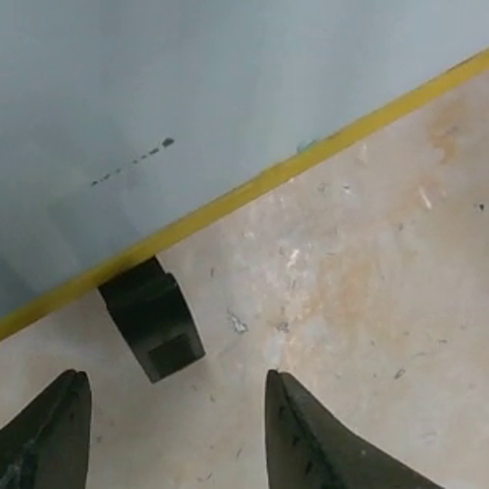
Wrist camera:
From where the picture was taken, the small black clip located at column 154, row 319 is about 13 cm away.
